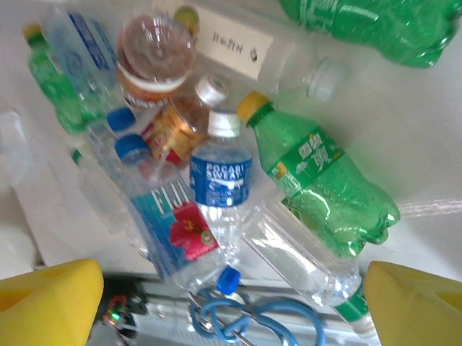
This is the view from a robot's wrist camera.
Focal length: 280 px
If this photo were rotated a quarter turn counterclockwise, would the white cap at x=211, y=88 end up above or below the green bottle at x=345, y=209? Below
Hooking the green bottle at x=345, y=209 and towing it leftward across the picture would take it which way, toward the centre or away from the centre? Toward the centre
